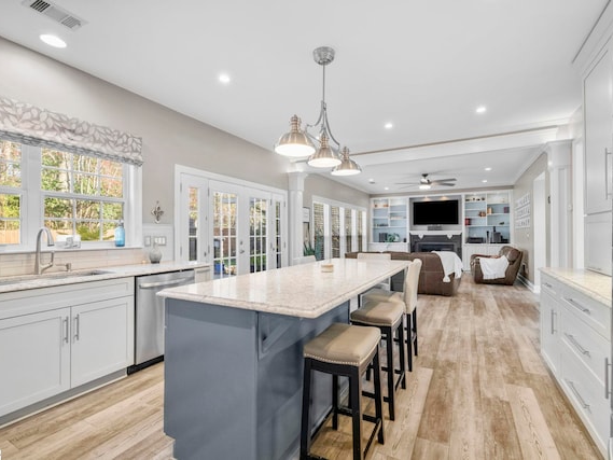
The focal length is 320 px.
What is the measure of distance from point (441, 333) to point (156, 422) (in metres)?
3.13

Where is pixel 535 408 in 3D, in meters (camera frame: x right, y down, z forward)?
(1.60, 1.24, 2.19)

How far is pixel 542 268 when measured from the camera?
2.91 meters

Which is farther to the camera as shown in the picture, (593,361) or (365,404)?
(365,404)

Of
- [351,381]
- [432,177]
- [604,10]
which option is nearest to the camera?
[351,381]

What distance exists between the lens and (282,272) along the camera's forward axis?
8.37ft

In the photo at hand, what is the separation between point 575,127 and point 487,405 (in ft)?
11.8

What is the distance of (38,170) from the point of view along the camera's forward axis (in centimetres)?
282

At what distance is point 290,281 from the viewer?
6.55 feet

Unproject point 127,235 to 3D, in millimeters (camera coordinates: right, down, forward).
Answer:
(-1894, 57, 3455)

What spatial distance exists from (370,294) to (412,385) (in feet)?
2.57

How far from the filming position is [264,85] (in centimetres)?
326

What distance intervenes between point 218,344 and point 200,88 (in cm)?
276

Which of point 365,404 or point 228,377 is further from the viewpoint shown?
point 365,404

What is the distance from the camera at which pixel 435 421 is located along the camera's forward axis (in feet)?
6.77

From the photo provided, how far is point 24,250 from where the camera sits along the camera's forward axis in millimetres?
2649

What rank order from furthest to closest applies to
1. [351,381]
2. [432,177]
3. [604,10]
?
[432,177] → [604,10] → [351,381]

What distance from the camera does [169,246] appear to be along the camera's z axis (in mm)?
3813

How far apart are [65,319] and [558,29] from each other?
4177 millimetres

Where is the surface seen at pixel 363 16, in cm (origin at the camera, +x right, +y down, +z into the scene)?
(40, -148, 222)

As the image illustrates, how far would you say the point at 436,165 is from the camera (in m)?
6.47

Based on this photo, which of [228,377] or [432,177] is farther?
[432,177]

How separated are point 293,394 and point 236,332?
55 cm
